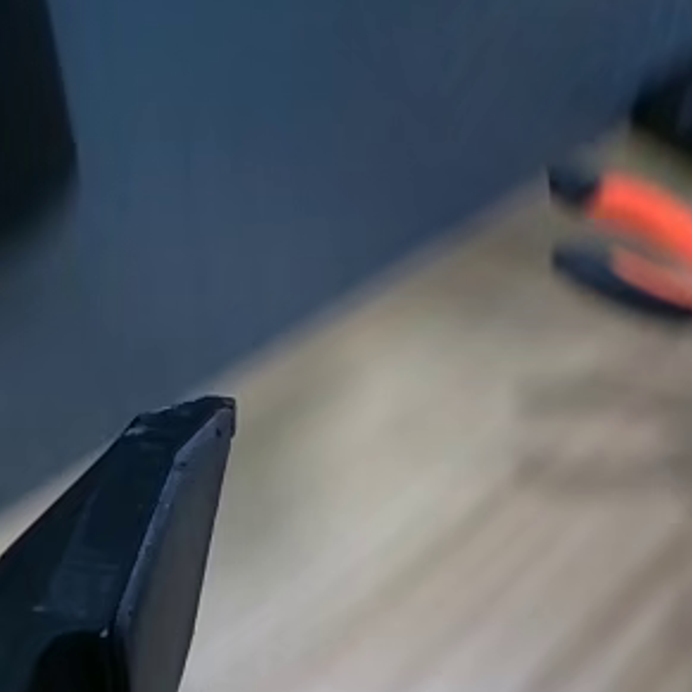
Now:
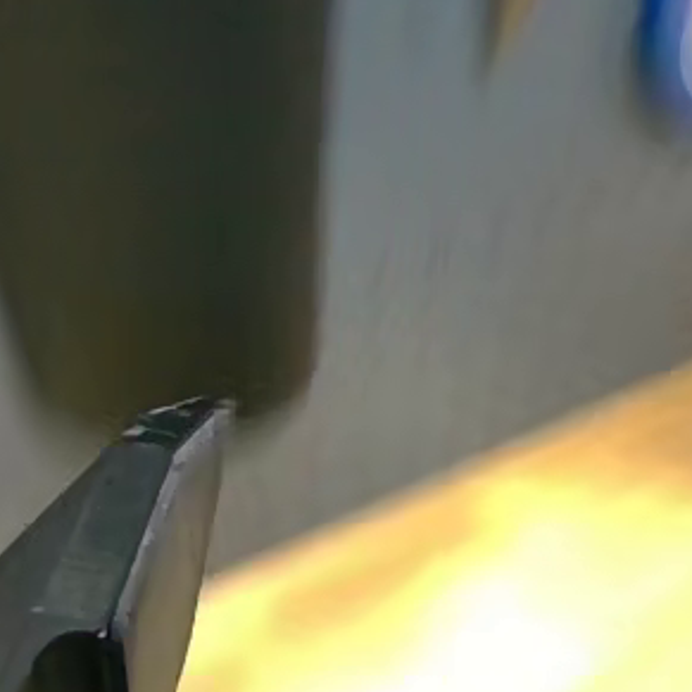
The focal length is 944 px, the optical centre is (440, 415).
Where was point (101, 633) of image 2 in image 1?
on the gripper
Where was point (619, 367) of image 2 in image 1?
[470, 187]
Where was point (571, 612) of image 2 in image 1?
[452, 440]
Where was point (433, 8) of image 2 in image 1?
out of view
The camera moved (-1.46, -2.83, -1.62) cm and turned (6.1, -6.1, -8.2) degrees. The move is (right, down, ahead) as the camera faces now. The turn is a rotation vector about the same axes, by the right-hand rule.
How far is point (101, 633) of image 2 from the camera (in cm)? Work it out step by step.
Same point in image 1: it moves with the camera, so can't triangulate
Depth by eye: about 8.2 cm
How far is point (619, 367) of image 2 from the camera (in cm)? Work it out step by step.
Same point in image 1: (470, 187)
Lens distortion: small
Corrected for the turn = (470, 187) rotated by (-6.1, 6.1, 8.2) degrees = (594, 303)
Disparity in y = 303 - 367 = -64 px
Pixels from centre = 303 - 415 = -112 px
Depth = (focal length * move down - pixels from centre * move ahead) / disparity = (944 * (-2.83) - (-112) * (-1.62)) / (-64) = (-2671.52 - 181.44) / (-64) = -2852.96 / (-64) = 44.6 cm
